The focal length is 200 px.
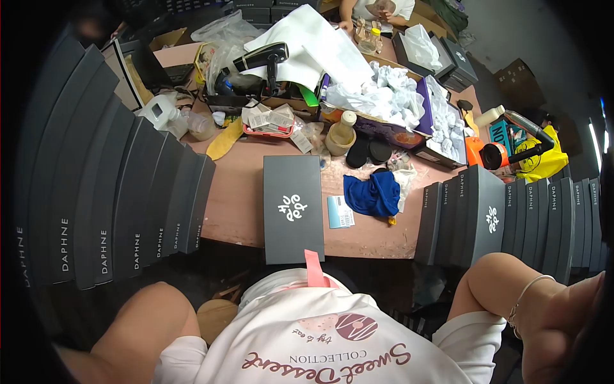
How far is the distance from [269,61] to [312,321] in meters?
0.64

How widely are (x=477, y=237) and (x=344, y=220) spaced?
42.2cm

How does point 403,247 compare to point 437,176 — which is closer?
point 403,247

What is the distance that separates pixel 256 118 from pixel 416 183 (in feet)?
2.06

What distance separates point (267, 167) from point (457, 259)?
60.7cm

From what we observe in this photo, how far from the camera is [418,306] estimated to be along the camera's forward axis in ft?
2.88

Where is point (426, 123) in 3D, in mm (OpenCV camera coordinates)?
(400, -263, 590)

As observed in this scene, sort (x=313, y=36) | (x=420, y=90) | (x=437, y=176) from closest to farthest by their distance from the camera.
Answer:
(x=313, y=36), (x=420, y=90), (x=437, y=176)

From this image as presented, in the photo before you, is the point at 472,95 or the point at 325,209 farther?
the point at 472,95

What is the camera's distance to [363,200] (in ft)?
2.07

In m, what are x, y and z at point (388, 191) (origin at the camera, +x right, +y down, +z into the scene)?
(0.234, -0.017, 0.598)

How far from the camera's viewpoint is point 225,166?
2.009 ft

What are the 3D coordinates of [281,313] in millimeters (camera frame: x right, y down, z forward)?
(-53, 181, 264)

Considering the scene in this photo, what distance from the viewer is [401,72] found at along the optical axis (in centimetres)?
58.7

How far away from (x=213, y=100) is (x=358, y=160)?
0.54m

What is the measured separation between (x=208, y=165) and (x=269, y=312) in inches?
18.41

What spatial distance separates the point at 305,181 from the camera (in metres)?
0.54

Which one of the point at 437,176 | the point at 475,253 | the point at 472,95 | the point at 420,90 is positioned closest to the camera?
the point at 475,253

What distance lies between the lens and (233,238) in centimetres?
58.1

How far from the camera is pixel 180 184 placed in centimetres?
48.1

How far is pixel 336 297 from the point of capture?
0.31 meters

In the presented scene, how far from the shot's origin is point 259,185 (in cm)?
61.9

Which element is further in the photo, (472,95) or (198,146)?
(472,95)
